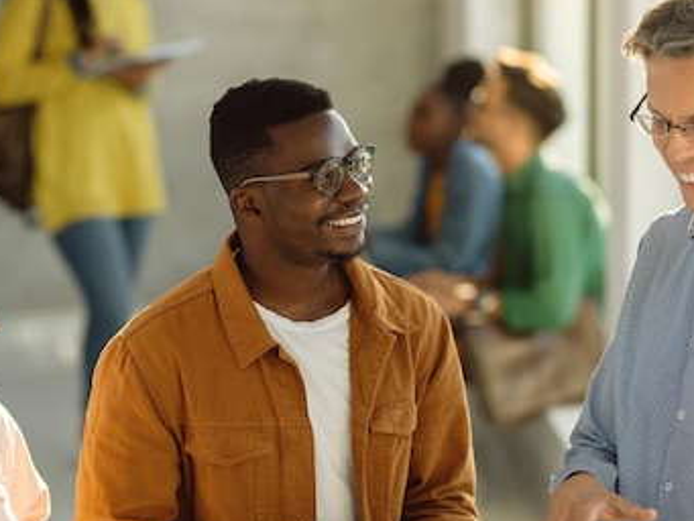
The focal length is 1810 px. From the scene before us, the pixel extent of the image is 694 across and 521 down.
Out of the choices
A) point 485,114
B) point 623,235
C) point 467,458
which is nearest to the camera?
point 467,458

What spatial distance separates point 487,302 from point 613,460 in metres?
4.06

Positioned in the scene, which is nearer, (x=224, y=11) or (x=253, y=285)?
(x=253, y=285)

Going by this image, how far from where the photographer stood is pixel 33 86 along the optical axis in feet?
22.4

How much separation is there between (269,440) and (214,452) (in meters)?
0.08

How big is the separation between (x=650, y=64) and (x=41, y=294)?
8.39m

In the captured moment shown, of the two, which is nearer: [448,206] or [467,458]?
[467,458]

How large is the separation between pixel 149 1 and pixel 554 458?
486cm

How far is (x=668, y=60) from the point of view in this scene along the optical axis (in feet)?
7.97

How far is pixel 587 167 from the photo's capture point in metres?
8.50

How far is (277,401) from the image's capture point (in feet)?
8.94

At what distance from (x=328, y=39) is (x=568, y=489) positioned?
836 cm

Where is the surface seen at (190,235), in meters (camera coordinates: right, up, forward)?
(-0.93, 0.15, 10.77)

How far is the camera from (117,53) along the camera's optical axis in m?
7.03

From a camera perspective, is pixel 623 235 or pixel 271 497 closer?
pixel 271 497

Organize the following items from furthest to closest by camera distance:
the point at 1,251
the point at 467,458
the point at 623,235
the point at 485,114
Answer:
1. the point at 1,251
2. the point at 485,114
3. the point at 623,235
4. the point at 467,458

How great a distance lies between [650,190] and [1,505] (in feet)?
10.9

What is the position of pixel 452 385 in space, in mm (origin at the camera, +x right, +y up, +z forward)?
(169, -200, 2896)

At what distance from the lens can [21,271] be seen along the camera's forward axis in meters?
10.5

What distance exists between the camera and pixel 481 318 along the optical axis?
268 inches

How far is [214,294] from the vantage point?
2794 millimetres

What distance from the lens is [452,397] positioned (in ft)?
9.51

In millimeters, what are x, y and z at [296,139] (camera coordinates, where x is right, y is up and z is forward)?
(-78, 185, 2771)
